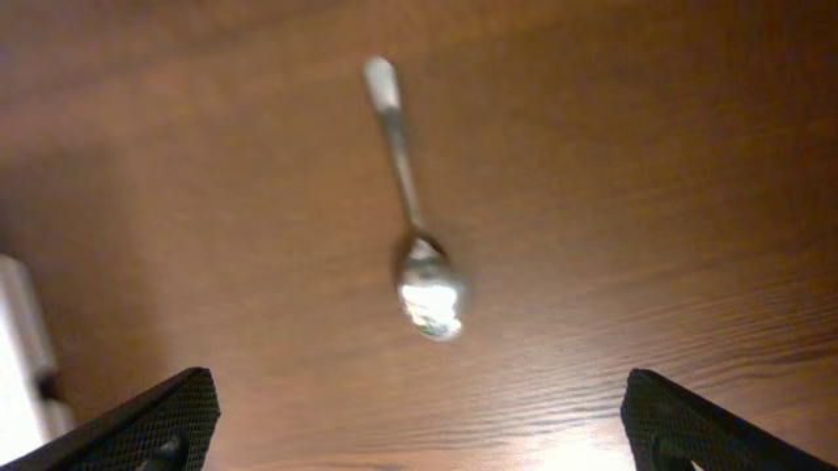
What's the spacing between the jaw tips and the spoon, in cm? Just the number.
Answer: 19.3
